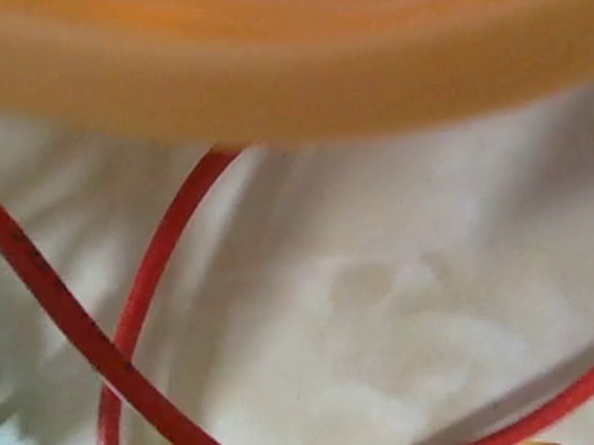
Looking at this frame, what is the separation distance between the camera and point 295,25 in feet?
0.332

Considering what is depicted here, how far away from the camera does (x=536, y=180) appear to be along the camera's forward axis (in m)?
0.102

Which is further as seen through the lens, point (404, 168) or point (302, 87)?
point (404, 168)

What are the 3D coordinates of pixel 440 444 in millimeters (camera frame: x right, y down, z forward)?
(21, 33, 110)

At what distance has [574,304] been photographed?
0.341ft

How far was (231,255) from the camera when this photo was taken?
11.0cm

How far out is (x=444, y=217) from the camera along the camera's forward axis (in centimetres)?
10.5

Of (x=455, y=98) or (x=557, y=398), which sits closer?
(x=455, y=98)

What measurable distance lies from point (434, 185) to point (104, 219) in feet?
0.160

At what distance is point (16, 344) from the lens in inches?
4.62

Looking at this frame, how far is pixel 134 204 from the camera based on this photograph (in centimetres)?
11.2

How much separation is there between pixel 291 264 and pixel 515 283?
3.3cm

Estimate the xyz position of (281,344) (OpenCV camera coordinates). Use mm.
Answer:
(-2, 18, 111)

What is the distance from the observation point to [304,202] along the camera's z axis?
108 mm
